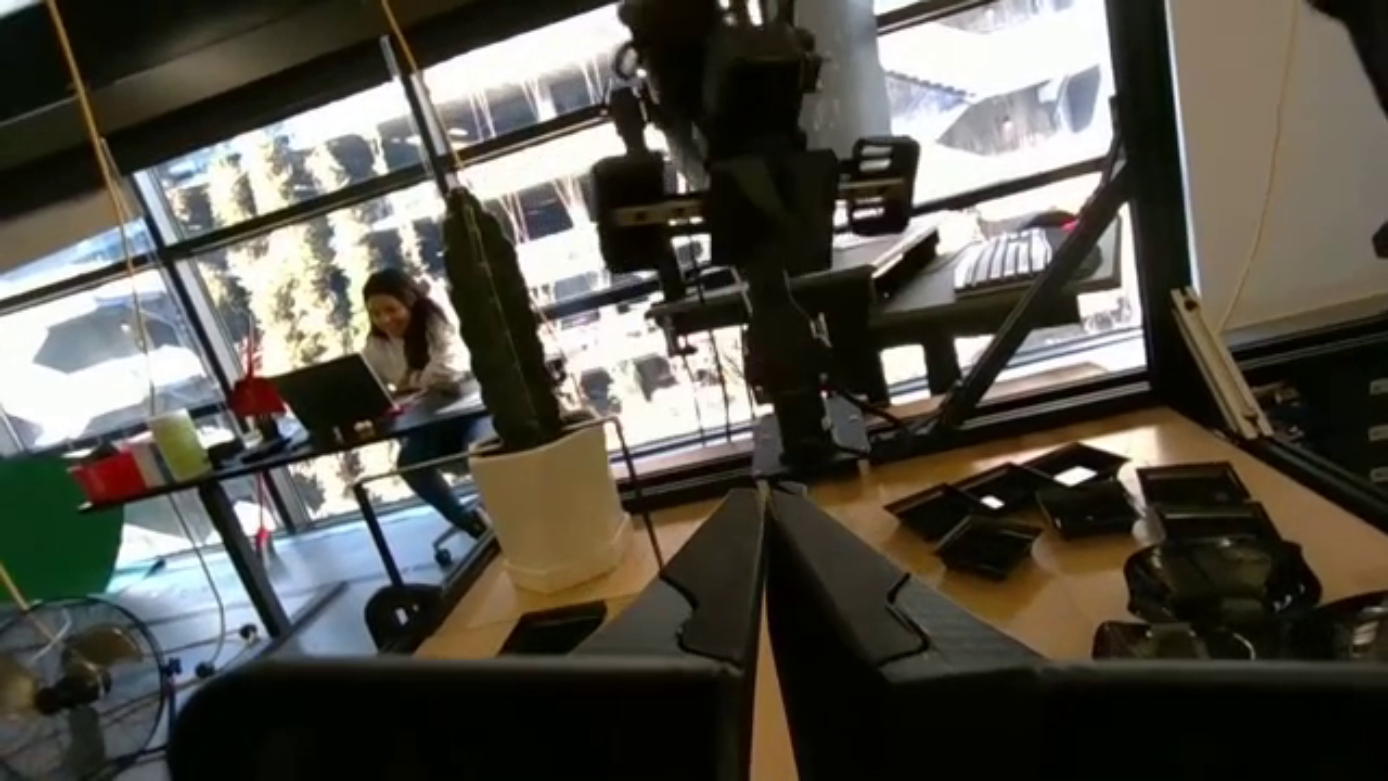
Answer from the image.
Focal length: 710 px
Q: Which half of the photo could you skip when looking for the small square black plate located at (x=985, y=545), right or left?
A: left
Q: If you wanted to hide one of these under the other, which would go on top, the white tapered plant pot located at (x=547, y=487) or the small square black plate located at (x=985, y=545)?
A: the white tapered plant pot
Q: If you stood in front of the camera looking at it, would the small square black plate located at (x=985, y=545) be on your left?
A: yes
